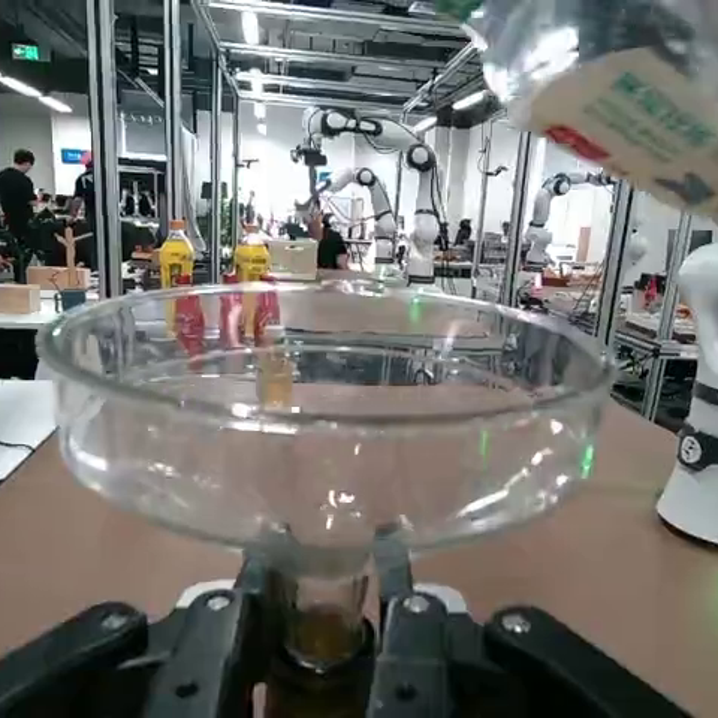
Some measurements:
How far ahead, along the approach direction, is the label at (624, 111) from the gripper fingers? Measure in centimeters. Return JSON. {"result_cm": 4.3}
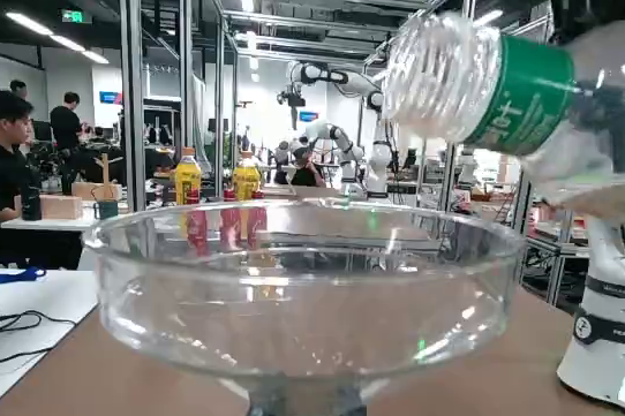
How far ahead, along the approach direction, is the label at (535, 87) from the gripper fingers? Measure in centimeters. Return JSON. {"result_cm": 5.7}
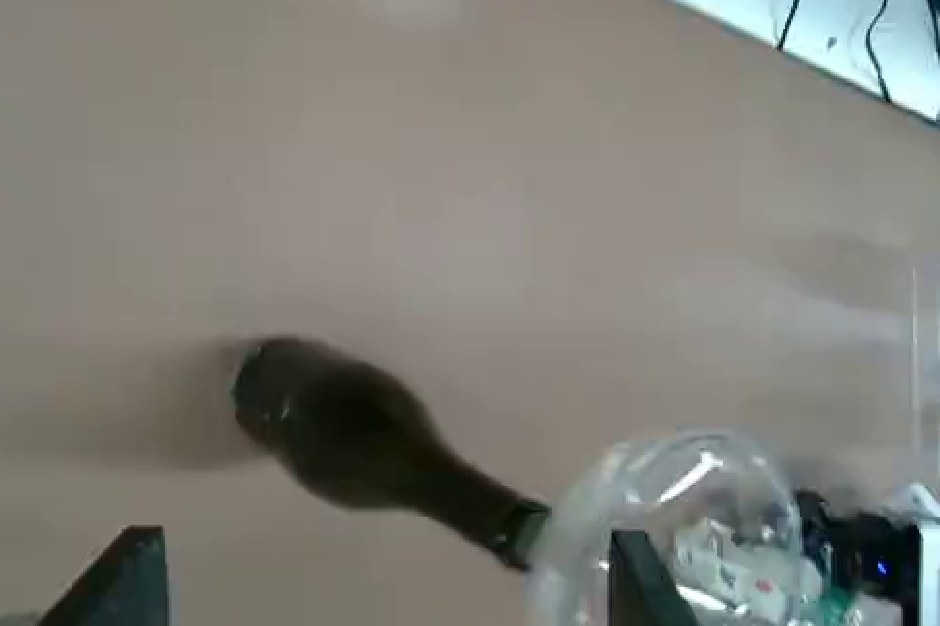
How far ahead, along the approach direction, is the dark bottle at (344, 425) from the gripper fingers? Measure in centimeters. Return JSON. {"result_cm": 24.0}
